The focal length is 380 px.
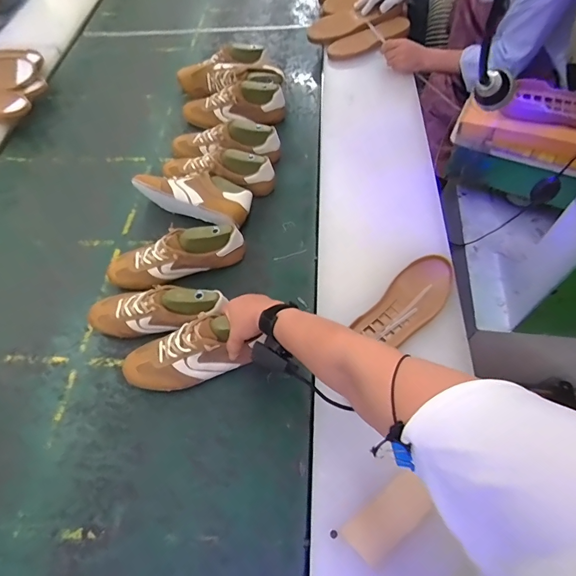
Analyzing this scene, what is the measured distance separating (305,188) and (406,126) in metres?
0.309

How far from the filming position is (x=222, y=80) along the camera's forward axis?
1038mm

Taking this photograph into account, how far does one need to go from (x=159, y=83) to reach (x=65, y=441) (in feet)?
3.450

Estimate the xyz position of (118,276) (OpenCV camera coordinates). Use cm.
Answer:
(-34.1, -2.4, 76.8)

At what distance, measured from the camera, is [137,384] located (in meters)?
0.652

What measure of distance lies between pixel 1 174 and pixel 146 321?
0.692 m

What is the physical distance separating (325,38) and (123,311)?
979 mm

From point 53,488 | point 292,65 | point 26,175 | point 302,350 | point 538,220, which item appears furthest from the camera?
point 292,65

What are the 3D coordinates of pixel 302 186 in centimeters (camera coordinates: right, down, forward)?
(3.4, -24.3, 91.1)

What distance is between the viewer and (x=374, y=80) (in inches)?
40.81

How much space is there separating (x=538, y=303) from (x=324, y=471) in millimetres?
457

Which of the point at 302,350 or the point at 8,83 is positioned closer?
the point at 302,350

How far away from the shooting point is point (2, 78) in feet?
3.582

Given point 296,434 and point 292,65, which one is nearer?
point 296,434

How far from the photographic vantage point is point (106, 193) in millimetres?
927

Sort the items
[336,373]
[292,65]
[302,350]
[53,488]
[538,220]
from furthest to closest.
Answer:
[292,65]
[538,220]
[53,488]
[302,350]
[336,373]

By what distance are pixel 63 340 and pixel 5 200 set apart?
482 millimetres

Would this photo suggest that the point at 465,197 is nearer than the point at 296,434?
No

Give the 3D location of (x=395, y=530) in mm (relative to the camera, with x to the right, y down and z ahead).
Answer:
(137, 311, 490)

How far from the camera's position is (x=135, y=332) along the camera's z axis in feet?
2.328

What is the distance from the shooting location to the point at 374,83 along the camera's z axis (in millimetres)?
1032

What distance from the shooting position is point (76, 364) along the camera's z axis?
27.63 inches

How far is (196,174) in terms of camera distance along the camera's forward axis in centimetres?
84.5
